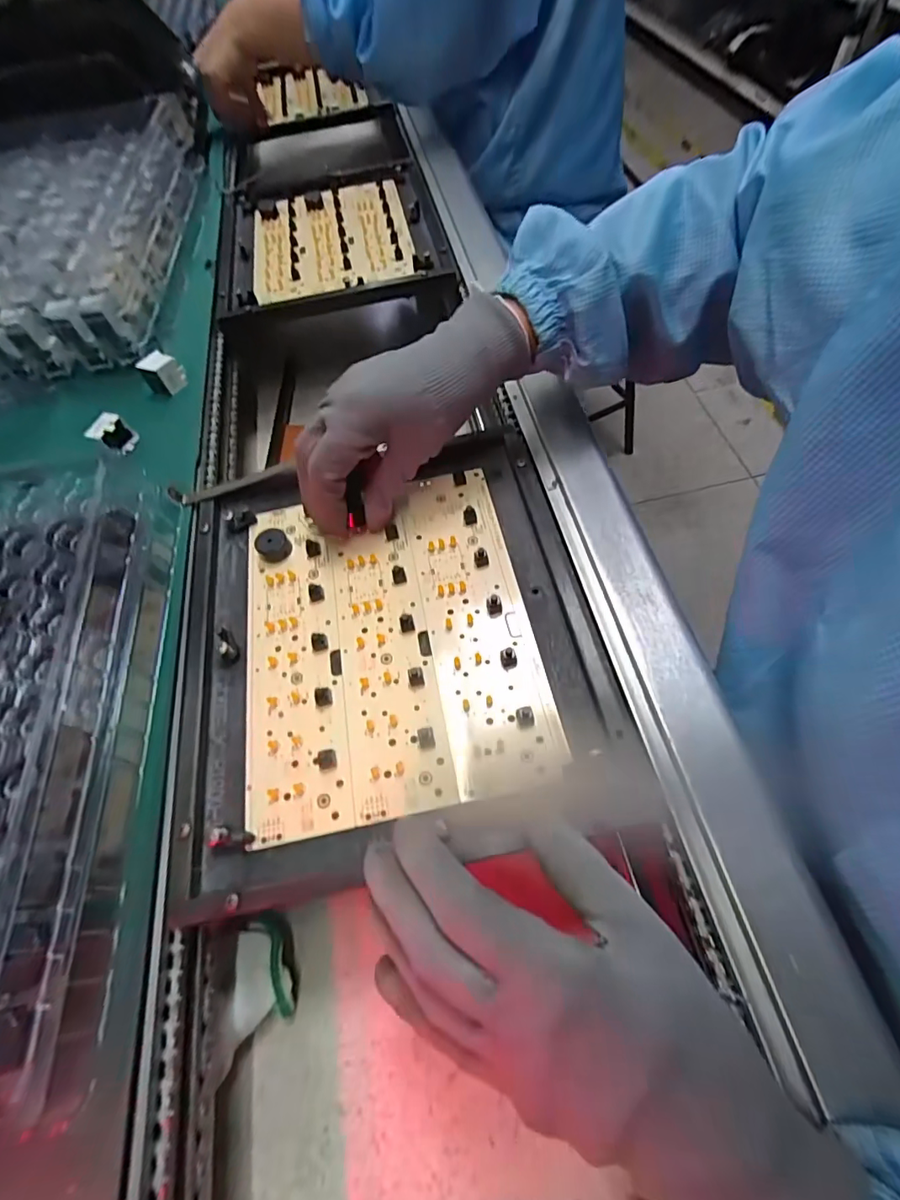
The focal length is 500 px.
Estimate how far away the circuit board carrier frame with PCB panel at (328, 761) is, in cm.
30.3
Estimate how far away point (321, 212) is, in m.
0.545
